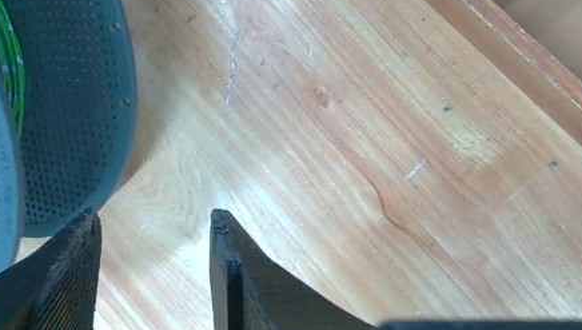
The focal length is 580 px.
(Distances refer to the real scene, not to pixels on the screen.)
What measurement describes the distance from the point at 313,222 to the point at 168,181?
7.2 cm

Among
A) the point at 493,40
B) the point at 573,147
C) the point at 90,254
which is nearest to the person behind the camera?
the point at 90,254

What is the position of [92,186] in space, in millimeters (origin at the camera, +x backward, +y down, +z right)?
(-245, 10, -88)

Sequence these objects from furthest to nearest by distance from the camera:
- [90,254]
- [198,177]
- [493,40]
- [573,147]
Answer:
[198,177]
[573,147]
[493,40]
[90,254]

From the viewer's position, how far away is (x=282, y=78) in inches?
10.47

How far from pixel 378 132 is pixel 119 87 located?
0.114 metres

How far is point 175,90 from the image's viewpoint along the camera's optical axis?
273 mm

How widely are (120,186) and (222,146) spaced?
5.7 cm

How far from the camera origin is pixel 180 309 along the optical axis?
0.934ft

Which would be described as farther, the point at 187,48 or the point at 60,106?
the point at 187,48

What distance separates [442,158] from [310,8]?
8.6cm

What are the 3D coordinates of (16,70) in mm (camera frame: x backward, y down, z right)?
(-227, -40, -116)

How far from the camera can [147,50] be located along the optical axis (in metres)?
0.273

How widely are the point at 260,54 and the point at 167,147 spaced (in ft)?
0.210

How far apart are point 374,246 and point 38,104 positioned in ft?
0.533

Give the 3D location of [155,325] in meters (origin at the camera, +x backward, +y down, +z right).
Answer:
(-0.287, 0.082, -0.069)

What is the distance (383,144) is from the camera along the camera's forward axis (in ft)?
0.864

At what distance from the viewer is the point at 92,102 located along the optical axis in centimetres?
22.8

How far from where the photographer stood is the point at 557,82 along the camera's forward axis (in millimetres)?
206

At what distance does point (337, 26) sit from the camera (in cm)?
26.0

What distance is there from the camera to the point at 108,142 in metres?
0.233

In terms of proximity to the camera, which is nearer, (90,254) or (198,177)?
(90,254)
